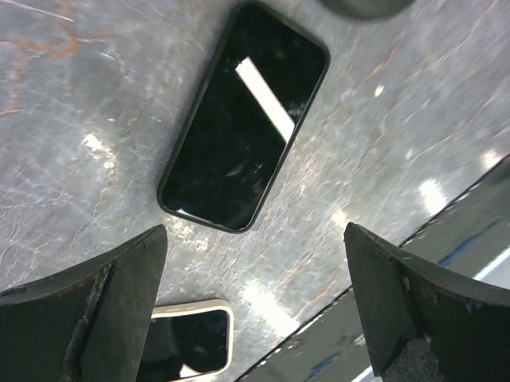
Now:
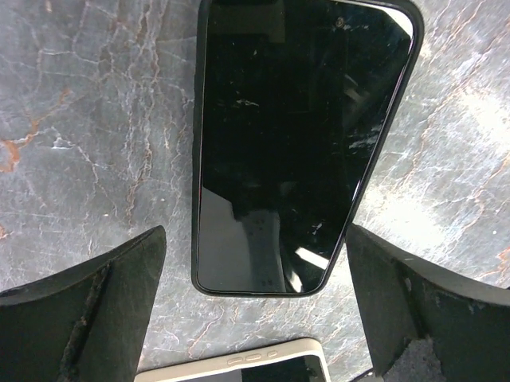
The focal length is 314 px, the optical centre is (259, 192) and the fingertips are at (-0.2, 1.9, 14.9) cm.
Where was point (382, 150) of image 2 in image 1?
[301, 131]
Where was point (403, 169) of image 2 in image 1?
[311, 149]
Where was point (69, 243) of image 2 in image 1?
[66, 136]
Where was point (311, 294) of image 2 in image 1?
[239, 233]
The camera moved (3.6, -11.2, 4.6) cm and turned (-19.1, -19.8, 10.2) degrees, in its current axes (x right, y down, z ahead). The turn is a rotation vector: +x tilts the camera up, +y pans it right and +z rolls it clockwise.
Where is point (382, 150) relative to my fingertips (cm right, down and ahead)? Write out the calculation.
Same point in image 1: (301, 131)
Lens distortion: small
Corrected for the turn = (301, 131) rotated by (19.1, 19.8, -10.2) degrees = (412, -27)
Shift in y = -27 - 150 = -177 px
Pixels from centre = -27 - 192 = -219 px
Depth = (focal length * move down - pixels from centre * move ahead) / shift = (314 * (-11.2) - (-219) * 4.6) / (-177) = (-3516.8 - (-1007.4)) / (-177) = -2509.4 / (-177) = 14.2 cm
Right of the camera = (x - centre x) * depth / focal length = (382 - 259) * 14.2 / 314 = 5.6 cm
Down from the camera = (y - centre y) * depth / focal length = (150 - 192) * 14.2 / 314 = -1.9 cm
From the fingertips = (right, down, depth) - fingertips = (5.6, -1.9, 14.2) - (-0.2, 1.9, 14.9) = (5.8, -3.8, -0.7) cm
Between the fingers? no
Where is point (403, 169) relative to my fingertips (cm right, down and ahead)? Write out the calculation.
Same point in image 1: (311, 149)
Lens distortion: small
Corrected for the turn = (311, 149) rotated by (19.1, 19.8, -10.2) degrees = (428, -5)
Shift in y = -5 - 169 = -174 px
Pixels from centre = -5 - 192 = -197 px
Depth = (focal length * move down - pixels from centre * move ahead) / shift = (314 * (-11.2) - (-197) * 4.6) / (-174) = (-3516.8 - (-906.2)) / (-174) = -2610.6 / (-174) = 15.0 cm
Right of the camera = (x - centre x) * depth / focal length = (403 - 259) * 15.0 / 314 = 6.9 cm
Down from the camera = (y - centre y) * depth / focal length = (169 - 192) * 15.0 / 314 = -1.1 cm
From the fingertips = (right, down, depth) - fingertips = (6.9, -1.1, 15.0) - (-0.2, 1.9, 14.9) = (7.1, -3.0, 0.1) cm
Between the fingers? no
